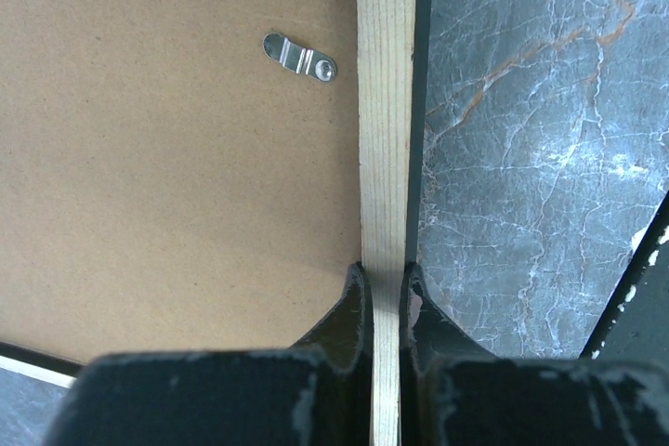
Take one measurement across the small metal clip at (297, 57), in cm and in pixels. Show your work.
Real span ≈ 2.8 cm
Edges: (263, 42), (334, 74)
Span in pixels = √((334 - 263)² + (74 - 42)²) = 78 px
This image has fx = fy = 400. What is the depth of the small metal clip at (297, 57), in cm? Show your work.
Distance = focal length · real span / span in pixels = 400 · 2.8 / 78 = 14.4 cm
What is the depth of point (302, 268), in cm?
18.8
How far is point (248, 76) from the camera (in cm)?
14.9
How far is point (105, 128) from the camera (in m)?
0.174
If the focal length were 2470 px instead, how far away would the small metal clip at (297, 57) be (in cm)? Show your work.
Distance = focal length · real span / span in pixels = 2470 · 2.8 / 78 = 88.7 cm
